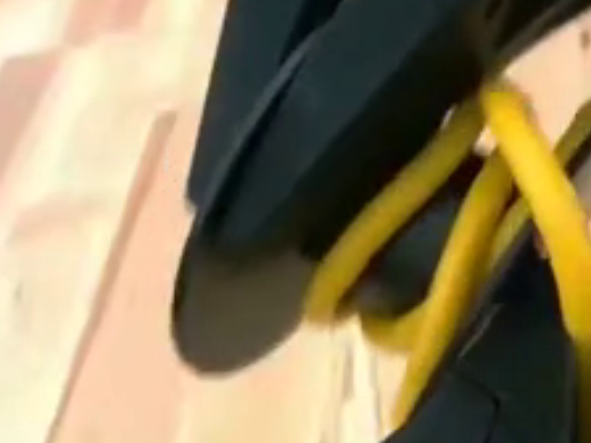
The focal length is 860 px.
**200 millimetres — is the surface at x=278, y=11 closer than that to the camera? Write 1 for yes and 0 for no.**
1

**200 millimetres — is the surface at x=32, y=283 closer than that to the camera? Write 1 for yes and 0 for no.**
0

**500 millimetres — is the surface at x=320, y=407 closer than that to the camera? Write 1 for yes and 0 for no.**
1

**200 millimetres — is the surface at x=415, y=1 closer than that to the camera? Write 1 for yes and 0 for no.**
1

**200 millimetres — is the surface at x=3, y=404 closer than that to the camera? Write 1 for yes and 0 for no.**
0

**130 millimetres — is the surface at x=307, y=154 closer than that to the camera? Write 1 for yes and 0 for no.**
1

